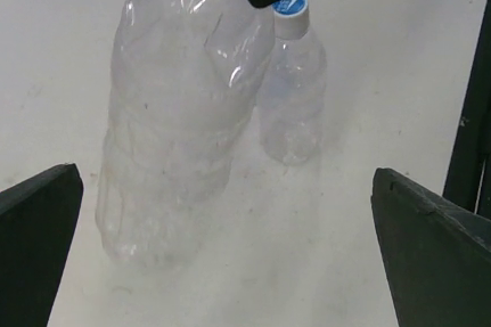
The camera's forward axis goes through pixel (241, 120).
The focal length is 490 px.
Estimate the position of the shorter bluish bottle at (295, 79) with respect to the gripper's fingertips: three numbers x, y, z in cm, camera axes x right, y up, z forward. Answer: (4.9, 5.0, 25.1)
